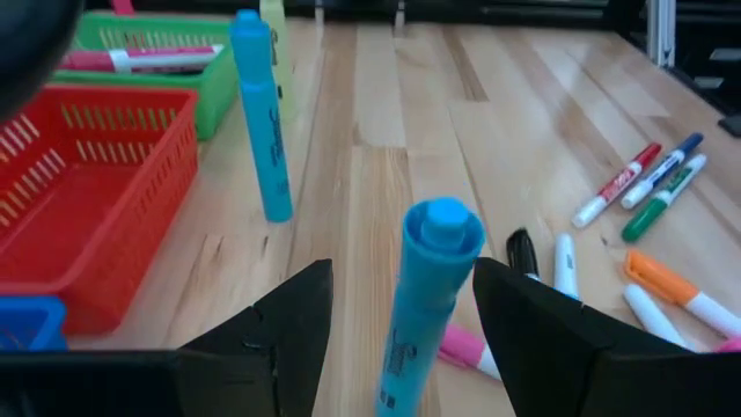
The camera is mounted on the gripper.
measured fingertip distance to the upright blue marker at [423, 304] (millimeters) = 19
